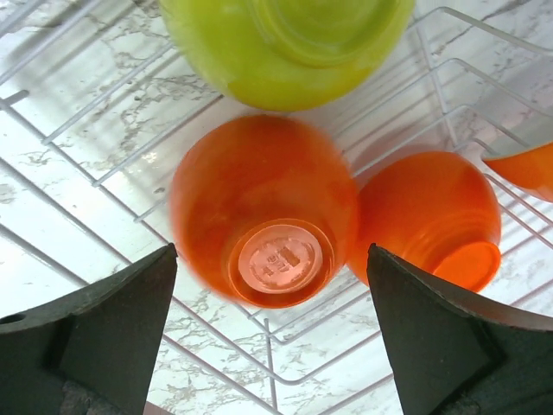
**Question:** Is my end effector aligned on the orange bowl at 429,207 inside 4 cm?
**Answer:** nope

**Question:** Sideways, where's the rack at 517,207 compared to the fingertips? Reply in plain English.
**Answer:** For the fingers to line up with the rack at 517,207, the hand should shift 22.1 cm right.

